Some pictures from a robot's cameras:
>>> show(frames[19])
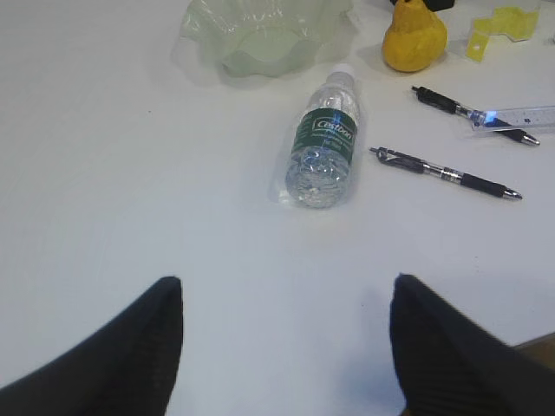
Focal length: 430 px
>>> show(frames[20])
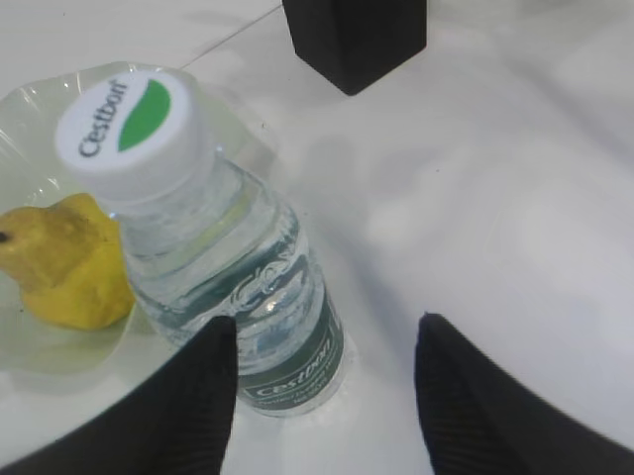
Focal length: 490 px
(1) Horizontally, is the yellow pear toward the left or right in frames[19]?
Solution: right
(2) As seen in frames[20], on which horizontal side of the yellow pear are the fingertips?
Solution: right
